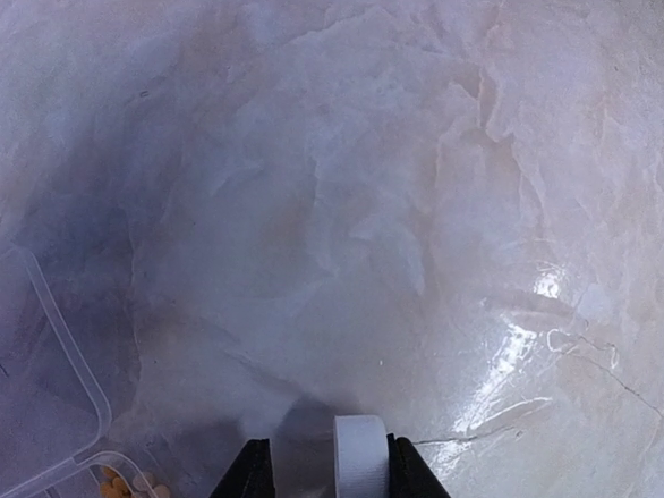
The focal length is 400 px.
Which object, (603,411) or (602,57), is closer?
(603,411)

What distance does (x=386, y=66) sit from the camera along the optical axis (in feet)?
0.403

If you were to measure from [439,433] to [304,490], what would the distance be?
1.65 inches

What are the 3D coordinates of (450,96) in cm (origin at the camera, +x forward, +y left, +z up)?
(12.1, -3.9, 5.0)

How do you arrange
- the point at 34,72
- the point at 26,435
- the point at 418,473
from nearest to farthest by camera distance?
the point at 418,473
the point at 26,435
the point at 34,72

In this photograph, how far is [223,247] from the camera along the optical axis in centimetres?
11.1

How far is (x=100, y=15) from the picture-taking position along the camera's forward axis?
12.7 cm

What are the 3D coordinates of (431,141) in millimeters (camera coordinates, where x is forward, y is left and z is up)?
(118, -31, 33)

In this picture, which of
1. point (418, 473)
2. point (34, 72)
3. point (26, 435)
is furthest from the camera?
point (34, 72)

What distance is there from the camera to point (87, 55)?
12.3 cm

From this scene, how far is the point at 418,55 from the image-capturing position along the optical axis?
4.89 inches

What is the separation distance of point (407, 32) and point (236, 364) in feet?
0.402

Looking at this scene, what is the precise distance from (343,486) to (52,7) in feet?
0.710

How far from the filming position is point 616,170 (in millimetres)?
119

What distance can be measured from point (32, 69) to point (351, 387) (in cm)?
17.3

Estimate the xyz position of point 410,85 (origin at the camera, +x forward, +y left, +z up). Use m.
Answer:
(0.122, -0.026, 0.053)

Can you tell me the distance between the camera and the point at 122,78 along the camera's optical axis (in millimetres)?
121

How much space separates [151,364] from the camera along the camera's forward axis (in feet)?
0.345

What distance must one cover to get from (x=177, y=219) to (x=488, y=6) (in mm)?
140

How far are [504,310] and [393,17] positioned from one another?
106 mm

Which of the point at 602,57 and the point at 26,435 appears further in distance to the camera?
the point at 602,57

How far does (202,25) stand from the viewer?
125mm

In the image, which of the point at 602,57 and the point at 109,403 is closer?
the point at 109,403
